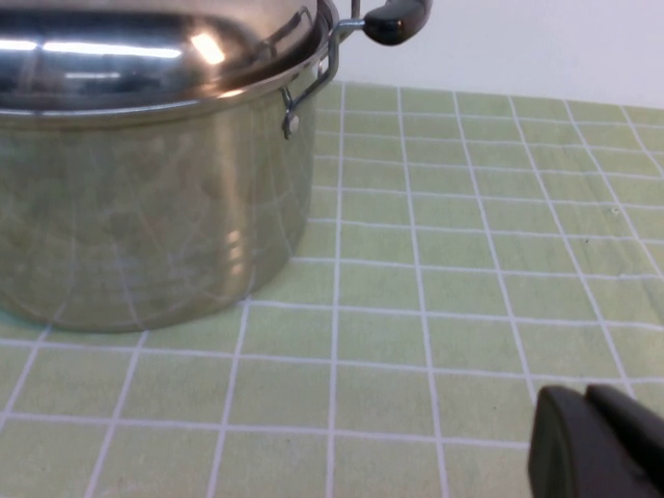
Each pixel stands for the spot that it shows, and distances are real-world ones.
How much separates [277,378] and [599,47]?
395 millimetres

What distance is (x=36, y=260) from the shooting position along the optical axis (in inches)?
11.21

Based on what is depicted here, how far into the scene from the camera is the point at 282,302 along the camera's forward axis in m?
0.34

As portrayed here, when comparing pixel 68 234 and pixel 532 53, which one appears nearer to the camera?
pixel 68 234

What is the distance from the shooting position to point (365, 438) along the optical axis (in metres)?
0.29

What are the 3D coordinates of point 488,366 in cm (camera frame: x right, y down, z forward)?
(8.2, 5.4, 32.8)

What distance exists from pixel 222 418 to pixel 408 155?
0.838 ft

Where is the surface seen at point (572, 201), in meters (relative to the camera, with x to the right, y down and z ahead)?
(0.170, -0.043, 0.443)

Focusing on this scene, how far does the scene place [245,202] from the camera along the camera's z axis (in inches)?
11.95

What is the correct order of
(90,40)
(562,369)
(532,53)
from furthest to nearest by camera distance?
(532,53) > (562,369) > (90,40)

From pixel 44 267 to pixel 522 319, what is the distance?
24.9 centimetres

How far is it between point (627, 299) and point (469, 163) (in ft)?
0.49

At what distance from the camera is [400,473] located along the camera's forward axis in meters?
0.28

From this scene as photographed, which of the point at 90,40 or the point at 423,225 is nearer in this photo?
the point at 90,40

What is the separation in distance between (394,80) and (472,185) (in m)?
0.15

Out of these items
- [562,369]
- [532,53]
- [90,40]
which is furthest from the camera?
[532,53]

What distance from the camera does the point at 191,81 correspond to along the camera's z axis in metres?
0.25

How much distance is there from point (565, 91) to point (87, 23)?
425 millimetres

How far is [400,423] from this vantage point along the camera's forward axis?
296 millimetres

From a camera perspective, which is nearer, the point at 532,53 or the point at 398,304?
the point at 398,304

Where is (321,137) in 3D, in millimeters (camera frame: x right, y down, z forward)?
(-6, -94, 469)

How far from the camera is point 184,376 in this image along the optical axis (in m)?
0.30

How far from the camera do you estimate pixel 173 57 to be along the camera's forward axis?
0.25 metres
